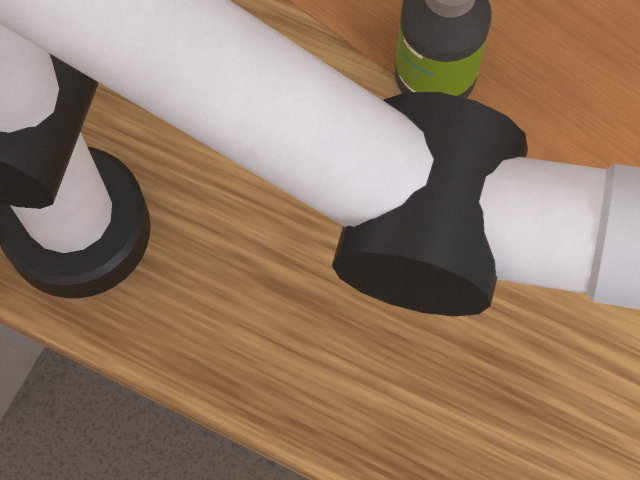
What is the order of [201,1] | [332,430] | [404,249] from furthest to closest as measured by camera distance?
[332,430], [404,249], [201,1]

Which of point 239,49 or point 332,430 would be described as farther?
point 332,430

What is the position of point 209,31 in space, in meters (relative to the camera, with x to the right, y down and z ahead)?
(-0.041, -0.077, 0.445)

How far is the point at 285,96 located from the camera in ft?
1.504

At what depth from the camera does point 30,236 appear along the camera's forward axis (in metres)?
0.719

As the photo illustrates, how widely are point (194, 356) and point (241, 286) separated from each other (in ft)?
0.171

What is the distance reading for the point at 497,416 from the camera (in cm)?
71.6

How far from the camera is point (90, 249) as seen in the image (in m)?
0.716

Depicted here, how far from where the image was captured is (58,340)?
0.733 metres

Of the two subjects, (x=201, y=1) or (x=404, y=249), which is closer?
(x=201, y=1)

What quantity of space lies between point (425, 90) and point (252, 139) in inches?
12.44

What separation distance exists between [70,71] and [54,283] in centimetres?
17.4

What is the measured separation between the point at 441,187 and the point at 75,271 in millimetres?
298

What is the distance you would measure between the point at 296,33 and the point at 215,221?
0.142 m

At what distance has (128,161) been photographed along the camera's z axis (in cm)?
77.3

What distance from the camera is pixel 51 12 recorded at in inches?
16.72

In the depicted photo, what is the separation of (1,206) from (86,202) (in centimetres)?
8.2

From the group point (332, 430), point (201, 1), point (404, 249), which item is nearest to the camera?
point (201, 1)

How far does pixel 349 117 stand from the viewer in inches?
18.61

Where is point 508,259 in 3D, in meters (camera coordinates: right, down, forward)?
(0.077, 0.008, 0.495)

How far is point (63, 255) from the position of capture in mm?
715

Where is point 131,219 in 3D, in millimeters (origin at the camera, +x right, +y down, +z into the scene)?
(-112, -12, 722)
